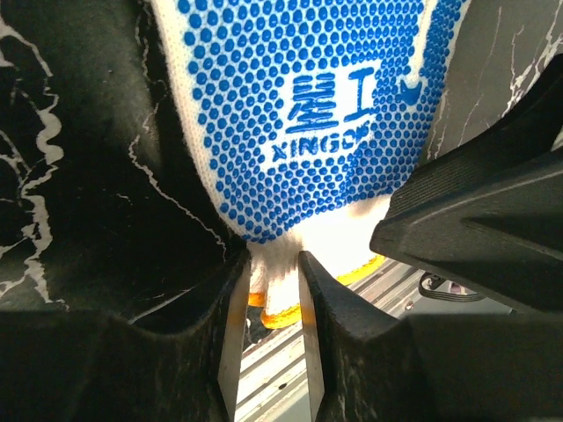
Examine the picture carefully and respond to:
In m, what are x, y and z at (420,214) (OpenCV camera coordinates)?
(0.057, 0.000, 0.133)

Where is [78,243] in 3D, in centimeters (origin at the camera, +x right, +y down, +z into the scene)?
(-6.0, 0.9, 10.5)

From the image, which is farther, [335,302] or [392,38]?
[392,38]

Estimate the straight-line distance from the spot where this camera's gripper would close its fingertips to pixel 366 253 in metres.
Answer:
0.05

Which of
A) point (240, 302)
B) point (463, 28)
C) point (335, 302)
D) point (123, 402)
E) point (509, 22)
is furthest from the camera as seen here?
point (509, 22)

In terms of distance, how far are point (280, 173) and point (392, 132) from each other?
0.06 meters

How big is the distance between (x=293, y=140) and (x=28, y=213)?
83 millimetres

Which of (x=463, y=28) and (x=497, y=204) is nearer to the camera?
(x=497, y=204)

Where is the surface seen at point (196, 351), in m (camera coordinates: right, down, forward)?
(-0.013, 0.022, 0.055)

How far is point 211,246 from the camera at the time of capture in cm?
13.8

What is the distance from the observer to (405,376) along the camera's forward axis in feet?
0.12

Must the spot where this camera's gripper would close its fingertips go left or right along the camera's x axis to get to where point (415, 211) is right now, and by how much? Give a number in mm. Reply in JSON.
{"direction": "right", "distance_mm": 56}

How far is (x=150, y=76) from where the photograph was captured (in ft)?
0.31

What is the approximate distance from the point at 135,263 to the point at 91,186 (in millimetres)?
33

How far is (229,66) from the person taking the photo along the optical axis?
0.10 m

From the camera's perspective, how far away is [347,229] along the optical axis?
6.07 inches

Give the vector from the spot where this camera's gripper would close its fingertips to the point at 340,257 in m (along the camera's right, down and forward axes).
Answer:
(0.032, 0.002, 0.013)

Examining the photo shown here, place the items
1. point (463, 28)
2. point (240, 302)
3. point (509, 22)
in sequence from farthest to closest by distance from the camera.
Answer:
point (509, 22)
point (463, 28)
point (240, 302)

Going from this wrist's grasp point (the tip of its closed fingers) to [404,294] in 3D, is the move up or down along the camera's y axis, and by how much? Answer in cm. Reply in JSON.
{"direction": "down", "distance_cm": 5.0}

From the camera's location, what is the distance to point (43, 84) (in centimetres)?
8.1

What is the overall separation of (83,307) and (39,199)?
43 millimetres

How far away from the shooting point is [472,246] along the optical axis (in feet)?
0.44

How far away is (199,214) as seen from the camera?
127mm

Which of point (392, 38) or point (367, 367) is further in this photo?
point (392, 38)

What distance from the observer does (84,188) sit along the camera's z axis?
0.322 feet

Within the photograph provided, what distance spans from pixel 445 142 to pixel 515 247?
0.342 ft

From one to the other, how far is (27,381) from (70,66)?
0.255ft
